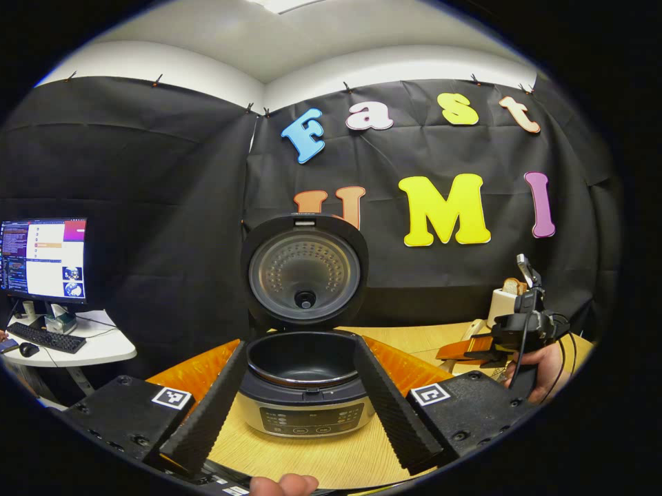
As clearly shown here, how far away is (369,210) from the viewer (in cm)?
83.1

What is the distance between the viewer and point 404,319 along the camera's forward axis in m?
0.773

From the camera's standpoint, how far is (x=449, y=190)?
692 mm

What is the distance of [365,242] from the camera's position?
342mm

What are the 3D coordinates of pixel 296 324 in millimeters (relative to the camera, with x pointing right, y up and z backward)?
(-61, -161, -381)

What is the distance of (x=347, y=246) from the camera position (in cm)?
34.5

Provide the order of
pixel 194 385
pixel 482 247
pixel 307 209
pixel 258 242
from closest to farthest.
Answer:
pixel 194 385
pixel 258 242
pixel 482 247
pixel 307 209

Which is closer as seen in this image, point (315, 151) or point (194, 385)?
point (194, 385)

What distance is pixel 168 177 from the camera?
26.94 inches

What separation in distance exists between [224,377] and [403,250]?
759mm

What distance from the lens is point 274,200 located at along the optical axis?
0.980 m

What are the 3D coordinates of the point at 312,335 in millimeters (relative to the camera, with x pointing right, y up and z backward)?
(-30, -183, -374)

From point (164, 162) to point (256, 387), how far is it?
96.6 cm

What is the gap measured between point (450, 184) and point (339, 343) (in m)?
0.705

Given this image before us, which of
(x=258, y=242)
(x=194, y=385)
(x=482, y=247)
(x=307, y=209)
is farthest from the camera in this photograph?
(x=307, y=209)

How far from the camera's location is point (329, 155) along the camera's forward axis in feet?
2.999

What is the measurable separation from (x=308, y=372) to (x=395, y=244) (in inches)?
22.97

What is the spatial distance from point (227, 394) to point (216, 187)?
3.390ft

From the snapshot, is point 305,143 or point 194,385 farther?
point 305,143

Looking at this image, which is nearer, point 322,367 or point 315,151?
point 322,367

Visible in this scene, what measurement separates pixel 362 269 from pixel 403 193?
1.758 ft

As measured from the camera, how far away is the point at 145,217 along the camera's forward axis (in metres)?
0.619

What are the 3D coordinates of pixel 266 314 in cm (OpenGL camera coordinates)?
(-11.7, -14.1, -37.6)
